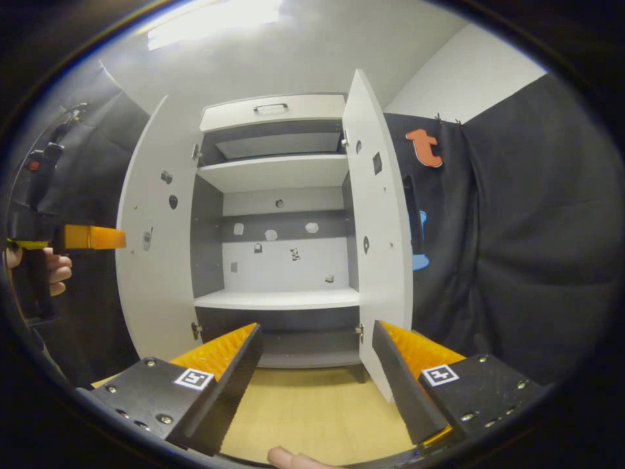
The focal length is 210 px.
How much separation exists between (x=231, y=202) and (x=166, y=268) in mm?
466

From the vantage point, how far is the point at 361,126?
388 mm

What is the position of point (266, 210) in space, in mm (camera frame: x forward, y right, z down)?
(803, -181, -107)

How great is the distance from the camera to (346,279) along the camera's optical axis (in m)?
0.777

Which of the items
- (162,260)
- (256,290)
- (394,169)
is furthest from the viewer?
(256,290)

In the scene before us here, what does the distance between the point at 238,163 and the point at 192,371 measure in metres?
0.592

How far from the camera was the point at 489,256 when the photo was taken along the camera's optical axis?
720 mm

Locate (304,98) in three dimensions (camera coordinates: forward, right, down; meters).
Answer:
(0.564, -0.030, -0.523)

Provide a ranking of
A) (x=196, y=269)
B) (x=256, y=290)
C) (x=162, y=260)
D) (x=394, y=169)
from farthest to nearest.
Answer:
(x=256, y=290) → (x=196, y=269) → (x=162, y=260) → (x=394, y=169)

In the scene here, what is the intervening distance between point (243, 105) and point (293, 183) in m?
0.382

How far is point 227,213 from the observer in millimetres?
790

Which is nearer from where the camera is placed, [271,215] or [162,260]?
[162,260]

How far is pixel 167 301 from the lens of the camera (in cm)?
37.2

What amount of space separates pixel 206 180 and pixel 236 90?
5.399 ft

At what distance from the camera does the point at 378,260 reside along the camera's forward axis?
14.18 inches

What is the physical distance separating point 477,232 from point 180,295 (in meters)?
1.218

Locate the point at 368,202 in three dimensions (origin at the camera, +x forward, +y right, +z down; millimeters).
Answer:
(405, 112, -73)

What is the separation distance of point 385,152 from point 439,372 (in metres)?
0.320

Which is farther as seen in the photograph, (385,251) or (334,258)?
(334,258)

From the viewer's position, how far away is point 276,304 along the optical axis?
0.507 meters

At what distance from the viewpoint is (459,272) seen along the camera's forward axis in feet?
2.686

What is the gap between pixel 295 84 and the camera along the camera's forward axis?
1.480 m
